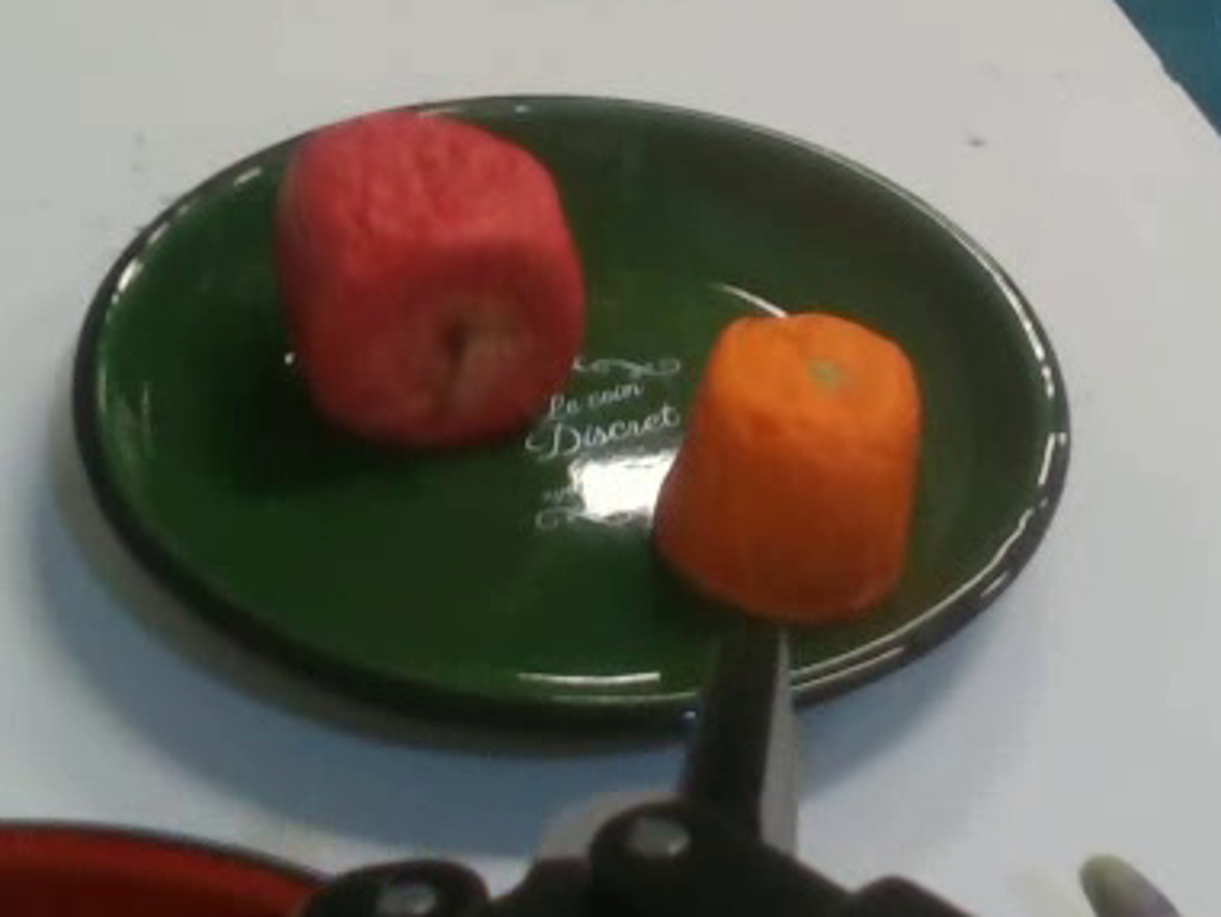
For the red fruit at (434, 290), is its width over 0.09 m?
No.
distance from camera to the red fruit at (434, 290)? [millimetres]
429 mm.
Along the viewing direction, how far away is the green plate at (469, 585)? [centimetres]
42.7 cm.
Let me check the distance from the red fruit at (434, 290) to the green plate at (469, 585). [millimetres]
66 mm.
